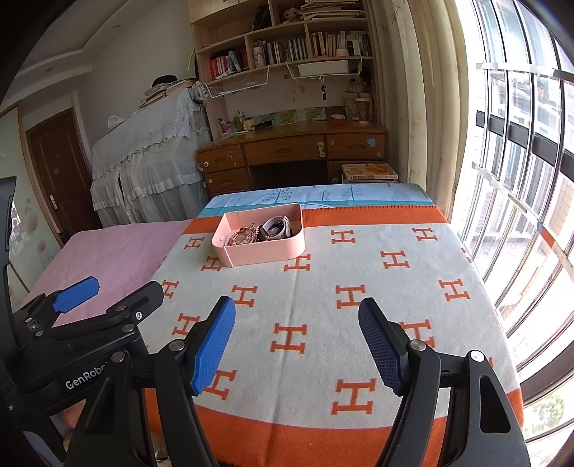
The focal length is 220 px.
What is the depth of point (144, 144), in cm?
126.7
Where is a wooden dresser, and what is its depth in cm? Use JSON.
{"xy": [305, 153], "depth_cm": 118.5}
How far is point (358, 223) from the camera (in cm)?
46.5
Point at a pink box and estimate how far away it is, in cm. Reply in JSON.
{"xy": [287, 248], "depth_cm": 39.1}
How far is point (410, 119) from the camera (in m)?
0.717
